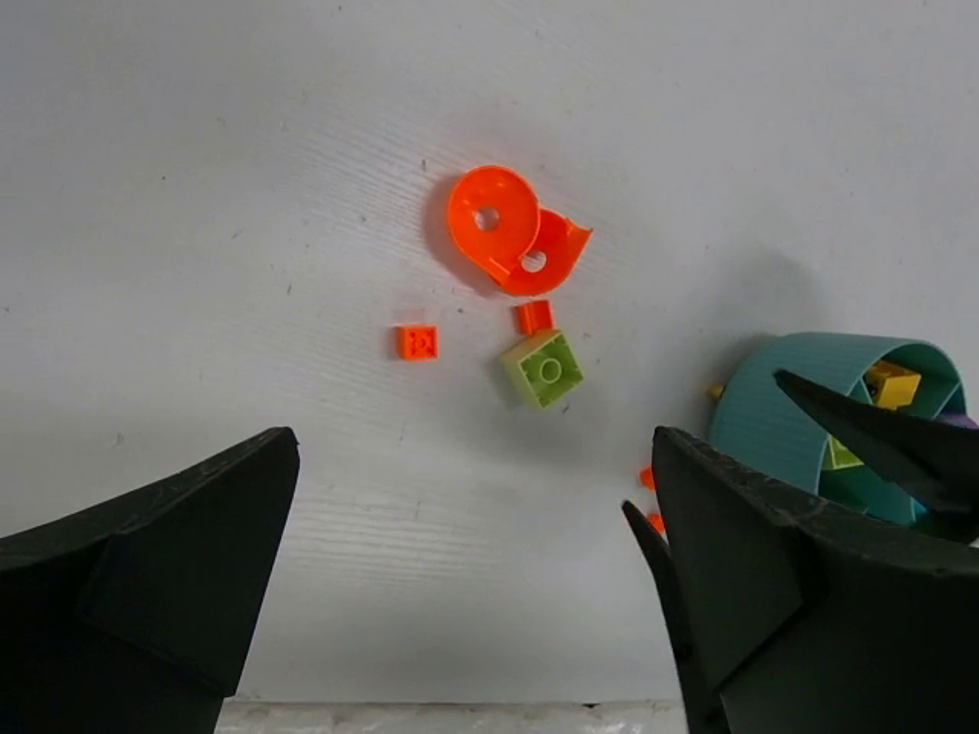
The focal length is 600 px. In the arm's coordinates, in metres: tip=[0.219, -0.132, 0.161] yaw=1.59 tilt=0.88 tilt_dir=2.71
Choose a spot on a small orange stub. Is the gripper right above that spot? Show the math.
Small orange stub: at (416, 340)
Going straight down, the gripper lands at: (334, 375)
Error right in the picture ≈ 0.036 m
Error up in the picture ≈ 0.016 m
Picture right, in the arm's axes = (cos(yaw), sin(yaw)) = (cos(1.59), sin(1.59)) = (-0.019, 1.000)
Picture up, in the arm's axes = (-sin(yaw), cos(yaw)) = (-1.000, -0.019)
Move = error right × picture right + error up × picture up = 0.036 × (-0.019, 1.000) + 0.016 × (-1.000, -0.019) = (-0.017, 0.036) m
Target = tip + move = (0.219, -0.132) + (-0.017, 0.036) = (0.202, -0.096) m
Length of the move = √((-0.017)² + 0.036²) = 0.040 m
Lined up (within 0.02 m)? 0.040 ≥ 0.02, so no
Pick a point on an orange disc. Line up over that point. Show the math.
Orange disc: at (494, 210)
Going straight down, the gripper lands at: (334, 375)
Error right in the picture ≈ 0.080 m
Error up in the picture ≈ 0.079 m
Picture right, in the arm's axes = (cos(yaw), sin(yaw)) = (cos(1.59), sin(1.59)) = (-0.019, 1.000)
Picture up, in the arm's axes = (-sin(yaw), cos(yaw)) = (-1.000, -0.019)
Move = error right × picture right + error up × picture up = 0.080 × (-0.019, 1.000) + 0.079 × (-1.000, -0.019) = (-0.081, 0.078) m
Target = tip + move = (0.219, -0.132) + (-0.081, 0.078) = (0.138, -0.054) m
Length of the move = √((-0.081)² + 0.078²) = 0.112 m
Already lined up (within 0.02 m)? 0.112 ≥ 0.02, so no
